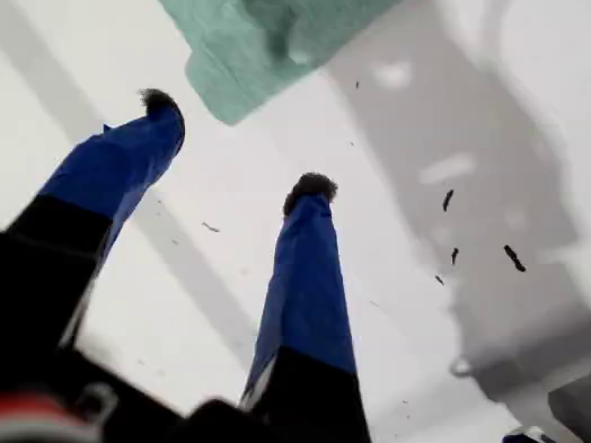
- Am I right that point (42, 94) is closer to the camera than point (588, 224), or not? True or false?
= false
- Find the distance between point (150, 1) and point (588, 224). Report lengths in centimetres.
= 19.6
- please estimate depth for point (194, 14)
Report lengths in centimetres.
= 22.4
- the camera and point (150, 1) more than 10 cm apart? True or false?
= true
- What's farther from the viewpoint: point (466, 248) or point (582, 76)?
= point (466, 248)
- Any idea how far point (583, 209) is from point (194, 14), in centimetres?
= 17.1
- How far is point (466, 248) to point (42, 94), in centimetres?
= 22.0
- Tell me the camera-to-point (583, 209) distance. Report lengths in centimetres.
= 21.6
